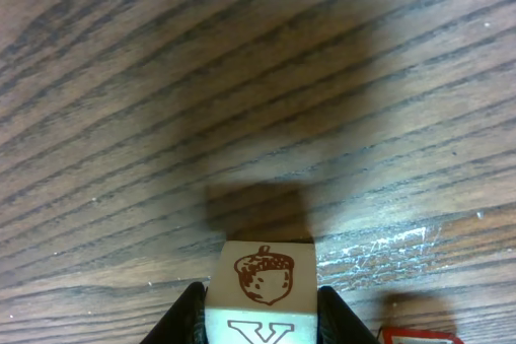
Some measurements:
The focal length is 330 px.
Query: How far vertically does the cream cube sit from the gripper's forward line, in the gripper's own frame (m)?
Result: Up: 0.005 m
